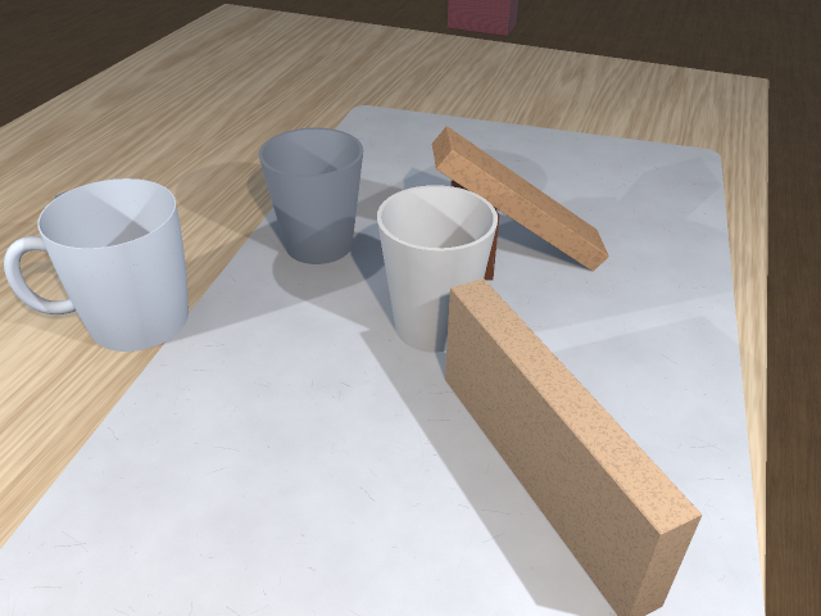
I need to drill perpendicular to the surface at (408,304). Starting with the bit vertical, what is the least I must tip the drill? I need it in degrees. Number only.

83

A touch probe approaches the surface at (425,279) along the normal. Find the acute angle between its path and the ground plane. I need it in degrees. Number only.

7

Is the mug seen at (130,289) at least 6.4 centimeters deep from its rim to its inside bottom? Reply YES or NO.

YES

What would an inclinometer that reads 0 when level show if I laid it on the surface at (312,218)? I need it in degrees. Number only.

82

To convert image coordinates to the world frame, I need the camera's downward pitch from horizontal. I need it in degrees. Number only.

39

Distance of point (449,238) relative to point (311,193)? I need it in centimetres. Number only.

11.4

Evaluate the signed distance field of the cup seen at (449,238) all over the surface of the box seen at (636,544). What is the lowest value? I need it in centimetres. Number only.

1.7

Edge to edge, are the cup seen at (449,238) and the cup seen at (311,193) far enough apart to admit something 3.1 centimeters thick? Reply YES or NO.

YES

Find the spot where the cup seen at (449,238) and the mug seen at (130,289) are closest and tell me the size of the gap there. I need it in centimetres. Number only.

14.1

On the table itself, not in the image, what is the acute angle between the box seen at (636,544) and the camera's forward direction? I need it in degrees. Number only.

26

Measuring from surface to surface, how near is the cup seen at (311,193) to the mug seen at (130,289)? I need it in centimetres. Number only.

7.8

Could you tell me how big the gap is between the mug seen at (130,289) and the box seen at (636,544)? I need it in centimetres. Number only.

19.8

